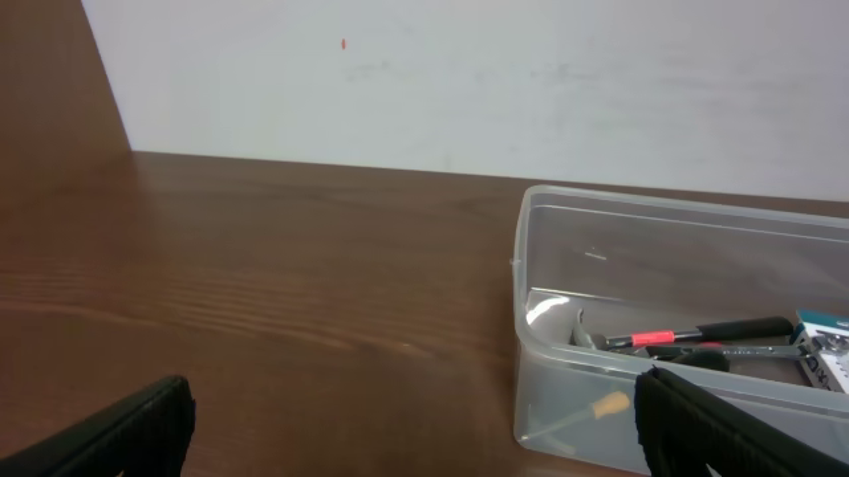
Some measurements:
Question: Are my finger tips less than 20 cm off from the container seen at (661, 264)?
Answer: no

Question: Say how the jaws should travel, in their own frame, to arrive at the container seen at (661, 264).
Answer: right: 19.6 cm, down: 10.5 cm and forward: 24.3 cm

